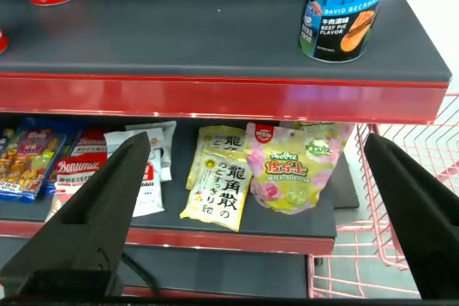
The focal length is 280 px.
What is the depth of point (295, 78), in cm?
25.9
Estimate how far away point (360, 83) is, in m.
0.259
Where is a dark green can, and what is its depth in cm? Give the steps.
Pixel: (338, 27)
Opposite edges: (301, 30), (370, 30)
Apparent span = 370 - 301 = 69 px
Real span ~ 6.0 cm
Distance from the camera = focal length * real span / apparent span = 280 * 6.0 / 69 = 24.3 cm
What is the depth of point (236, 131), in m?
0.738
